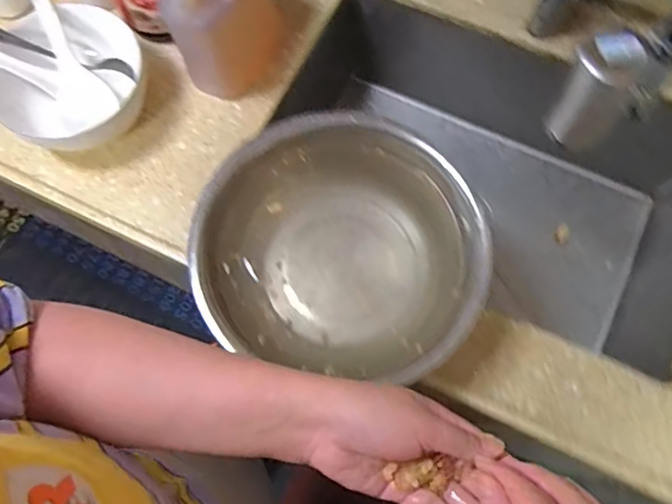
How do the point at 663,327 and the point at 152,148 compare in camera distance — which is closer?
the point at 152,148

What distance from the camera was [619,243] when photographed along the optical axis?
847 millimetres

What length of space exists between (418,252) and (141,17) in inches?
17.95

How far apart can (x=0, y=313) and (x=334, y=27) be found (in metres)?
0.667

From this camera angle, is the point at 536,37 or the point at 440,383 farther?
the point at 536,37

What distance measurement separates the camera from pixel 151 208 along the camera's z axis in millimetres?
671

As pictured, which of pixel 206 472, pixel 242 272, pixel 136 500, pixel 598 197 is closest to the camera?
pixel 136 500

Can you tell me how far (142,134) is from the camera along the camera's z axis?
703mm

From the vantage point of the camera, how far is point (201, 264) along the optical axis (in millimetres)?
555

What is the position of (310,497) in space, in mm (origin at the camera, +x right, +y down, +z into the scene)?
(-57, 548, 1225)

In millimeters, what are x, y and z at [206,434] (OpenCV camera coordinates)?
(-86, 121, 363)

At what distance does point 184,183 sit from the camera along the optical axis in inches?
27.15

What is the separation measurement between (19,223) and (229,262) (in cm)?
126.9

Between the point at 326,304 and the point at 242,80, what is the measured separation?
1.124 ft

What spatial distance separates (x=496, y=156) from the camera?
92.7 cm

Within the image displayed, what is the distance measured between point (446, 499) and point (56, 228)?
145.0cm

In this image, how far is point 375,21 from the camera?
862 mm

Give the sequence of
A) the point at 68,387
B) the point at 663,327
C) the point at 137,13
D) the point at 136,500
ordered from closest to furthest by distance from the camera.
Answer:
the point at 136,500
the point at 68,387
the point at 137,13
the point at 663,327

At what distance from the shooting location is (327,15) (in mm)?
747

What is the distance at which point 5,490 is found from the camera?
0.758 ft

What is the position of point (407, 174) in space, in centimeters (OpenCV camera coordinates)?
(8.1, -8.7, 61.8)

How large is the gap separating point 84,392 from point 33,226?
138.2 cm

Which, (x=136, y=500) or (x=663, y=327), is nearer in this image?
(x=136, y=500)
